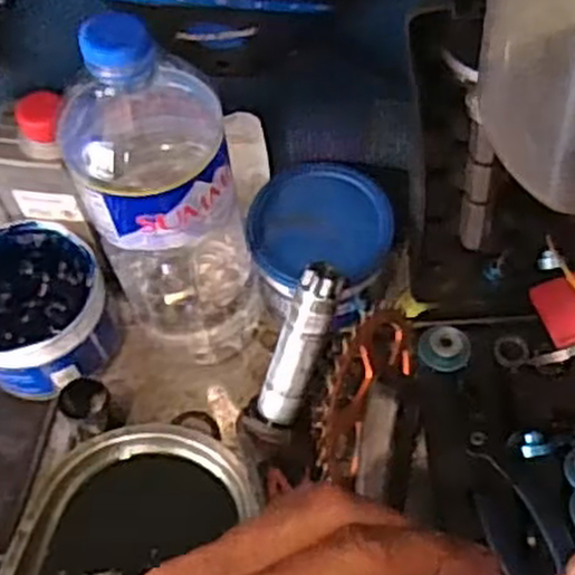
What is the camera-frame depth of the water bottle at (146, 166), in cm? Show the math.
Opposite edges: (126, 12), (197, 362)
Physical size across the line of sight: about 22.4 cm
Size in pixels = sqrt((197 - 126)^2 + (362 - 12)^2) = 357 px
Focal length: about 840 px
Distance = focal length * physical size / size in pixels = 840 * 22.4 / 357 = 52.7 cm
